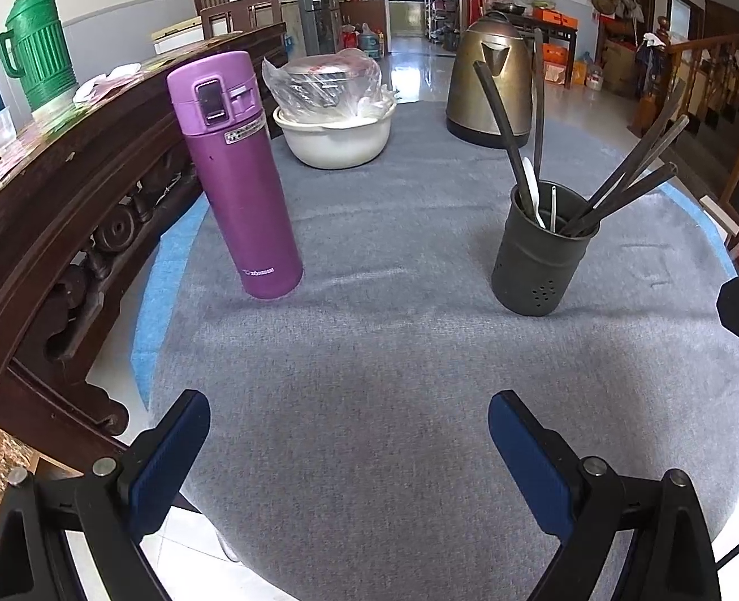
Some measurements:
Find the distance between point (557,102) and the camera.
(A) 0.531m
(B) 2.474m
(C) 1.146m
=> B
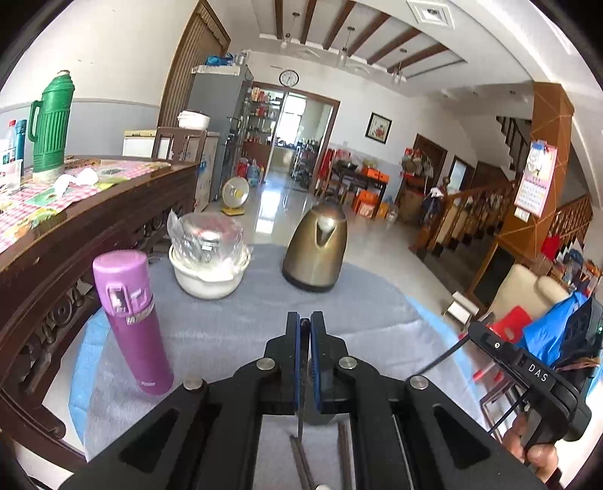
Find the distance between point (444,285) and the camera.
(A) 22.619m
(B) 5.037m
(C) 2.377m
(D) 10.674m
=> C
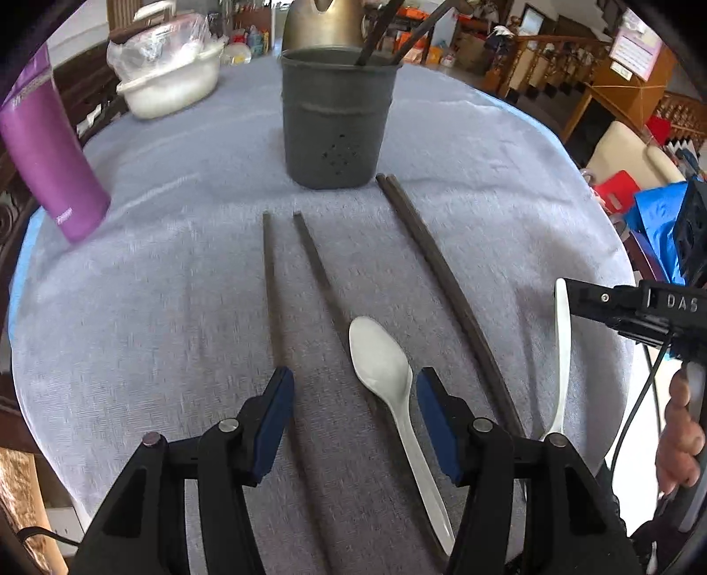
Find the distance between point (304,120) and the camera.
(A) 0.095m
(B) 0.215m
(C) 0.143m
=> C
